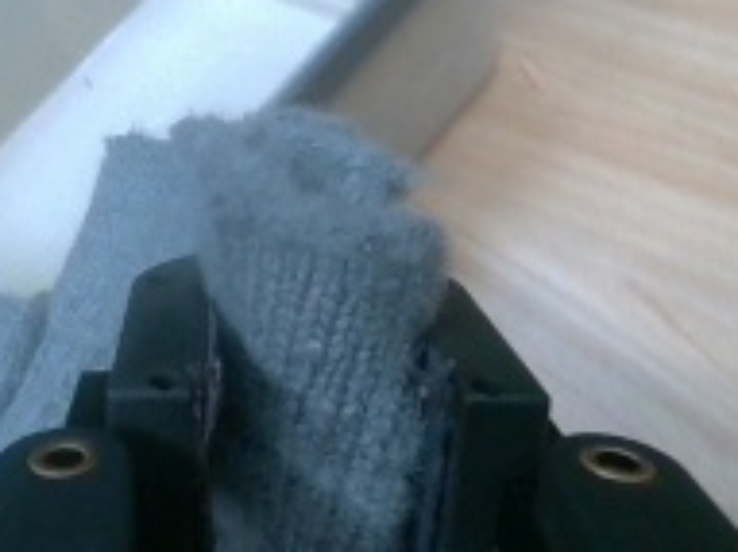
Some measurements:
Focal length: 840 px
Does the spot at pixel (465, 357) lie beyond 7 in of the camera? No.
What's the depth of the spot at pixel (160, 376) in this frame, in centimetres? About 7.9 cm.
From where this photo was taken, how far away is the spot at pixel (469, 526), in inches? About 3.2 in.
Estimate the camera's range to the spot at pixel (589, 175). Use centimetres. About 29.6 cm.
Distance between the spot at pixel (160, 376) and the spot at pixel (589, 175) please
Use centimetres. About 23.9 cm.
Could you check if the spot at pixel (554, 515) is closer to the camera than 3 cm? No.
